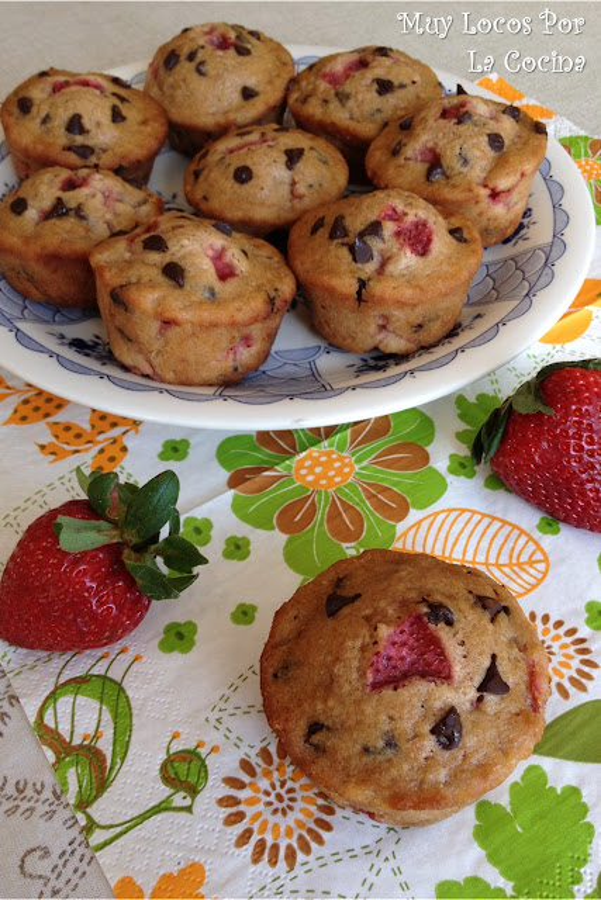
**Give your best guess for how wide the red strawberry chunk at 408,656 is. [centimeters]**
1.9 cm.

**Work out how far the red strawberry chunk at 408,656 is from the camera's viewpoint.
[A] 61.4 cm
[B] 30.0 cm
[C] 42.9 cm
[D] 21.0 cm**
B

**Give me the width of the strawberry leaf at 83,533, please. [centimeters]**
0.8 cm.

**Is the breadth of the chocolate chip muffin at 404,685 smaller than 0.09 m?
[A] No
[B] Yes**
B

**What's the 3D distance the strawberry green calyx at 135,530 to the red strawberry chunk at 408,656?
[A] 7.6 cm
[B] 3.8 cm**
A

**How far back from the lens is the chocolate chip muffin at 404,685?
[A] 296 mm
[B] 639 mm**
A

